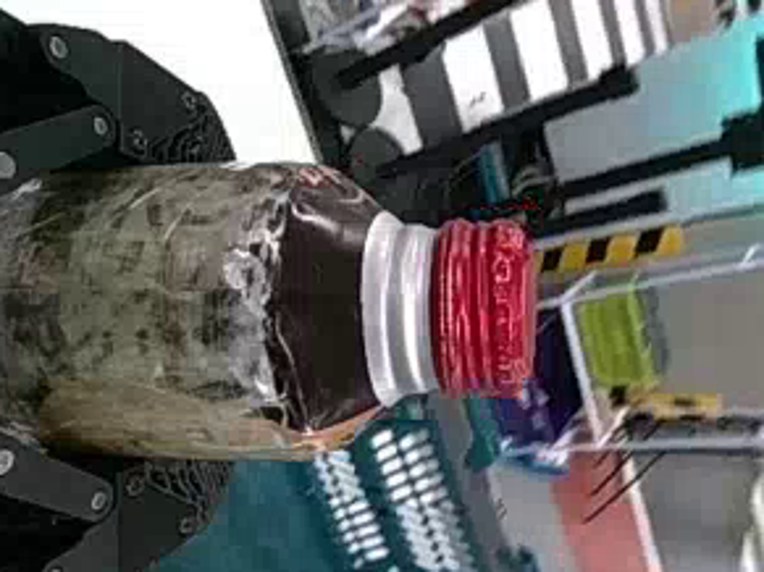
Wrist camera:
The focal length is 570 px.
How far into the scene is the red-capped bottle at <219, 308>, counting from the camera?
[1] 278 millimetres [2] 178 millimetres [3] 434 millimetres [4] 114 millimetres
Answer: [4]
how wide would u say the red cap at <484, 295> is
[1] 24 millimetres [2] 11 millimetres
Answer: [1]
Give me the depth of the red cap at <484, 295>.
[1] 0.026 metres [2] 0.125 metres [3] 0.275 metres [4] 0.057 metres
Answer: [2]
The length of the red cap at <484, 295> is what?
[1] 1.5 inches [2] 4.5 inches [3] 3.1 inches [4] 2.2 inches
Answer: [1]
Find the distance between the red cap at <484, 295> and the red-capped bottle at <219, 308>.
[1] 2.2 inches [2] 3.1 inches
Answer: [1]
